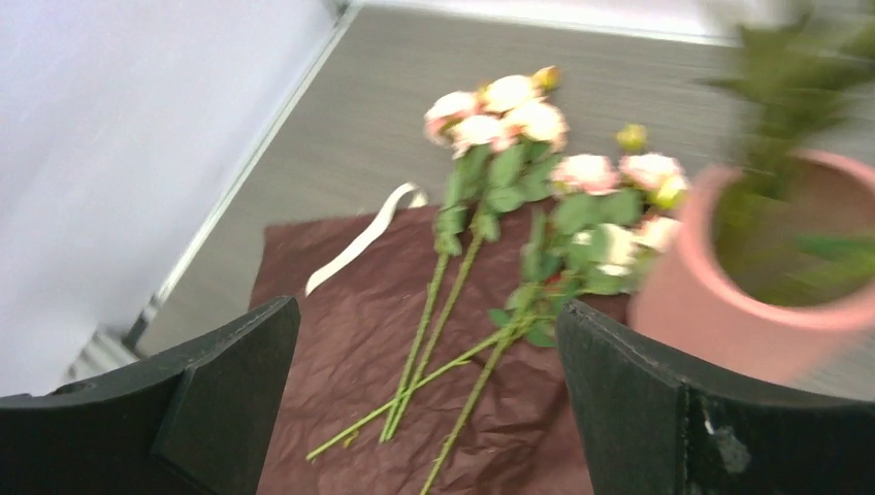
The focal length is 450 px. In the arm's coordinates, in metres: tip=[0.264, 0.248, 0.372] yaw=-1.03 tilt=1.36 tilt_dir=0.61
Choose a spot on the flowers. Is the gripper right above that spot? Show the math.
Flowers: at (495, 124)
Where the gripper would land: (542, 420)
Offset right in the picture ~ -0.011 m
Offset up in the picture ~ 0.339 m
Picture right, in the arm's axes = (cos(yaw), sin(yaw)) = (cos(-1.03), sin(-1.03)) = (0.515, -0.857)
Picture up, in the arm's axes = (-sin(yaw), cos(yaw)) = (0.857, 0.515)
Move = offset right * picture right + offset up * picture up = -0.011 * (0.515, -0.857) + 0.339 * (0.857, 0.515) = (0.285, 0.184) m
Target = tip + move = (0.264, 0.248) + (0.285, 0.184) = (0.549, 0.432) m
Length of the move = sqrt(0.285**2 + 0.184**2) = 0.339 m
Lined up (within 0.02 m)? 0.339 >= 0.02, so no
